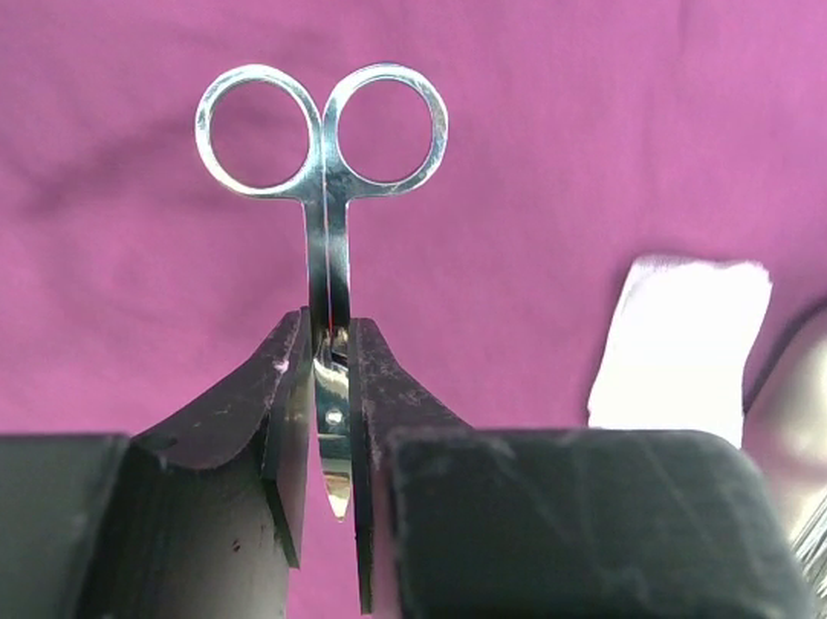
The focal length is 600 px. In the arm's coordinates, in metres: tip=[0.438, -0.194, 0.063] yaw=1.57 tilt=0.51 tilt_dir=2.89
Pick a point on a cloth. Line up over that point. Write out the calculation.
Cloth: at (627, 45)
Where the gripper would land: (331, 325)
Gap right in the picture: about 0.089 m
Gap up in the picture: about 0.064 m
Picture right, in the arm's axes = (cos(yaw), sin(yaw)) = (cos(1.57), sin(1.57)) = (0.001, 1.000)
Picture up, in the arm's axes = (-sin(yaw), cos(yaw)) = (-1.000, 0.001)
Move = gap right * picture right + gap up * picture up = 0.089 * (0.001, 1.000) + 0.064 * (-1.000, 0.001) = (-0.064, 0.089) m
New position = tip + move = (0.438, -0.194) + (-0.064, 0.089) = (0.374, -0.105) m
Distance to move = sqrt((-0.064)^2 + 0.089^2) = 0.110 m
Already lined up (within 0.02 m)? 0.110 >= 0.02, so no
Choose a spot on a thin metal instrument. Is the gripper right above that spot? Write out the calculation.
Thin metal instrument: at (324, 184)
Where the gripper would land: (331, 325)
Gap right in the picture: about -0.001 m
Gap up in the picture: about 0.039 m
Picture right, in the arm's axes = (cos(yaw), sin(yaw)) = (cos(1.57), sin(1.57)) = (0.001, 1.000)
Picture up, in the arm's axes = (-sin(yaw), cos(yaw)) = (-1.000, 0.001)
Move = gap right * picture right + gap up * picture up = -0.001 * (0.001, 1.000) + 0.039 * (-1.000, 0.001) = (-0.039, -0.001) m
New position = tip + move = (0.438, -0.194) + (-0.039, -0.001) = (0.399, -0.195) m
Distance to move = sqrt((-0.039)^2 + (-0.001)^2) = 0.039 m
Lined up (within 0.02 m)? 0.039 >= 0.02, so no
